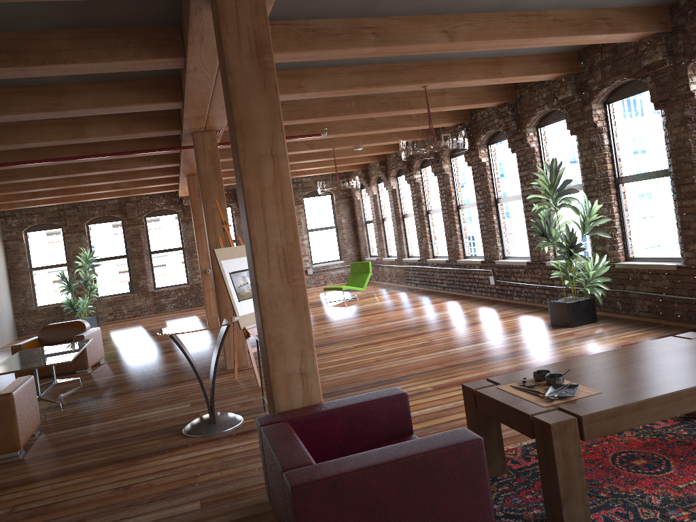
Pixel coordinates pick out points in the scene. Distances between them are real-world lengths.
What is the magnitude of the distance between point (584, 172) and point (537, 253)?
66.5 inches

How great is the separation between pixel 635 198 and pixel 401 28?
3.83 metres

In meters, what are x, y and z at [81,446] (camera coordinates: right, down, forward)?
(-2.36, 1.89, 5.34)

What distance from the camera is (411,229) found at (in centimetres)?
1421

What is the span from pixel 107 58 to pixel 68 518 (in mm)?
3279

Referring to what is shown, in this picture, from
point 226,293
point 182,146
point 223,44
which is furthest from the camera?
point 182,146

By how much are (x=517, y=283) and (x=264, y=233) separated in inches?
277

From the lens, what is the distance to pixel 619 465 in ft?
11.3

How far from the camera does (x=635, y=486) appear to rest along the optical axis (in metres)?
3.17

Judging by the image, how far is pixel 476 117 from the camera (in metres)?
10.2

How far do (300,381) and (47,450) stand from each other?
3.21m

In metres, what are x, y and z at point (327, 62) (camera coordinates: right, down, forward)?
(-0.22, -1.84, 6.51)

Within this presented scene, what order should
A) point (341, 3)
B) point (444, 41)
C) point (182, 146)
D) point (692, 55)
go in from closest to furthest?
point (341, 3) < point (444, 41) < point (692, 55) < point (182, 146)

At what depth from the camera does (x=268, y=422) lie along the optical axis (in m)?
3.27

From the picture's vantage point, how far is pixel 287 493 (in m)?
2.45

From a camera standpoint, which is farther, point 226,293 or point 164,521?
point 226,293

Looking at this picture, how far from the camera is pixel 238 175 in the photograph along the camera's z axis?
3.57m

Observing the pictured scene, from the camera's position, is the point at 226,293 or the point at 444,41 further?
the point at 226,293

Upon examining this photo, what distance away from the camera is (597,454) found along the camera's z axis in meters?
3.63

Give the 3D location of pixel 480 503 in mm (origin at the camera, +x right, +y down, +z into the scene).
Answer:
(569, 1163, 2593)

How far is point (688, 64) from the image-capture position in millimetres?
6048

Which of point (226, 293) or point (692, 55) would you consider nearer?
point (692, 55)

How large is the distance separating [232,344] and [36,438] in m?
2.51
